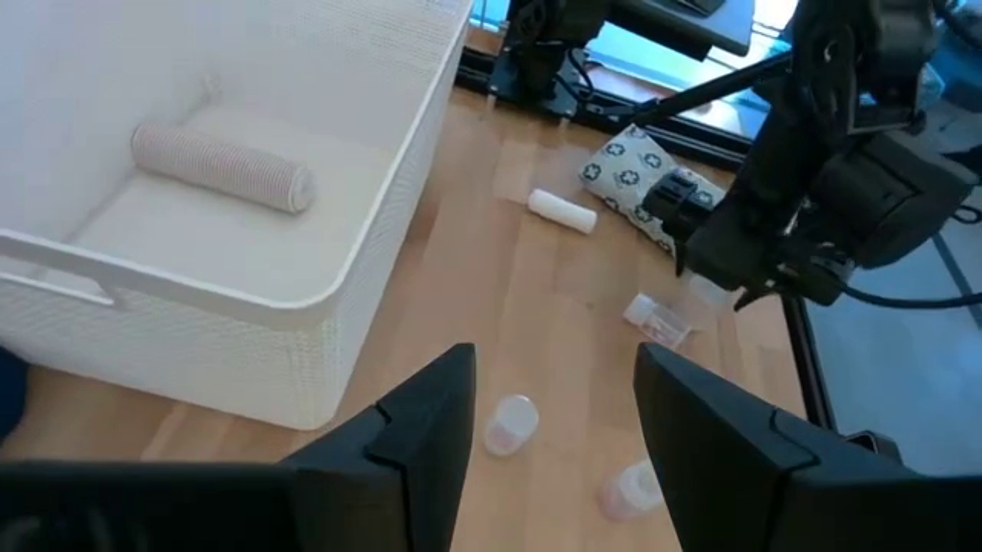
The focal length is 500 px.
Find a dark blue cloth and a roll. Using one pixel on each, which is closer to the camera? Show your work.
Dark blue cloth: at (11, 365), depth ≈ 33.9 cm
Roll: at (181, 154), depth ≈ 46.6 cm
Depths: 33.9 < 46.6
Closer to the camera: dark blue cloth
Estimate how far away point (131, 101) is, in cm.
44.8
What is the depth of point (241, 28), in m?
0.492
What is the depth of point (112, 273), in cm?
20.7
